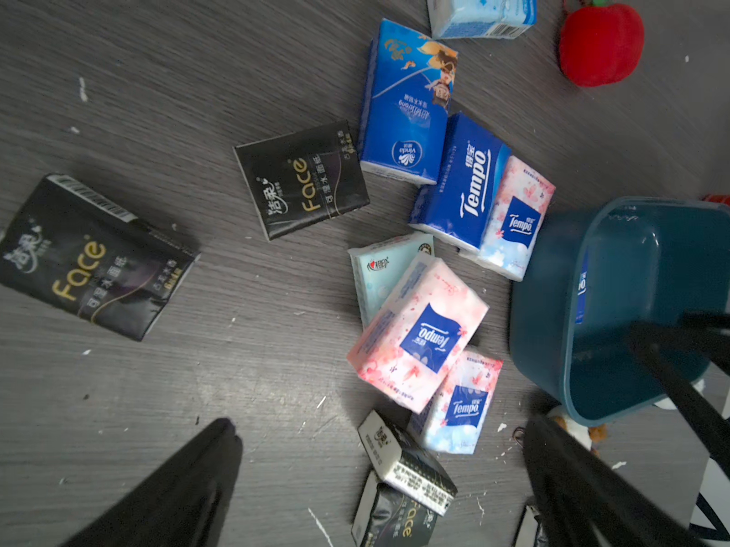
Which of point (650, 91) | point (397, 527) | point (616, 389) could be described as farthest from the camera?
point (650, 91)

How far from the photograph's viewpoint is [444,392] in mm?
217

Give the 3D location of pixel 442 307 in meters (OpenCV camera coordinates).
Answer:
(0.043, 0.017, 0.167)

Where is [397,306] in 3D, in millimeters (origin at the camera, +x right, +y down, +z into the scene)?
(18, 17, 168)

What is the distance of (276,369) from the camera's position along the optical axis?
0.650 feet

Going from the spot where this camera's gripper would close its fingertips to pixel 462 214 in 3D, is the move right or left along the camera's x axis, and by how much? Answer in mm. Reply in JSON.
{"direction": "right", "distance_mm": 61}

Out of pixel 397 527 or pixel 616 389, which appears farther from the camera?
pixel 616 389

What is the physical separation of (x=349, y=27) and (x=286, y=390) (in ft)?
0.708

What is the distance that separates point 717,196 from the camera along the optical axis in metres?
0.368

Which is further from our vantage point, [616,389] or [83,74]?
[616,389]

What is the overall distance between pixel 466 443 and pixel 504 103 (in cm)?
24.6

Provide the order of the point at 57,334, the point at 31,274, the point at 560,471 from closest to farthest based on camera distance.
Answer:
the point at 560,471
the point at 31,274
the point at 57,334

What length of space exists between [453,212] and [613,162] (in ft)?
0.736

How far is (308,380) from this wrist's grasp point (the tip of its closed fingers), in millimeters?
119

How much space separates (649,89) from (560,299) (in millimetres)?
264

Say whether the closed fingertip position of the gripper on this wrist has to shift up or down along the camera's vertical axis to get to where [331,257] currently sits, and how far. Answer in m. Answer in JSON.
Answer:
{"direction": "up", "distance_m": 0.058}

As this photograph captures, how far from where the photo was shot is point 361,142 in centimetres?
17.7

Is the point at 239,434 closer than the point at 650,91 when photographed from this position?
Yes

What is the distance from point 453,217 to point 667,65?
1.083 ft

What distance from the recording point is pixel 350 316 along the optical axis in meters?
0.212

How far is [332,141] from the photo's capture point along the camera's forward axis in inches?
6.58

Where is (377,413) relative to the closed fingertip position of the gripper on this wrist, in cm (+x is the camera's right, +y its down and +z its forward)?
(0.6, 4.7, 12.7)

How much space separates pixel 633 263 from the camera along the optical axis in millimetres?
320

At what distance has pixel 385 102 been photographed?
6.62 inches

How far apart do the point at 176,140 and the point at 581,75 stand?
296 millimetres

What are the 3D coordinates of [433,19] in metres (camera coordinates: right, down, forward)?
(0.045, -0.154, 0.192)

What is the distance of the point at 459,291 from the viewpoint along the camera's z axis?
0.555ft
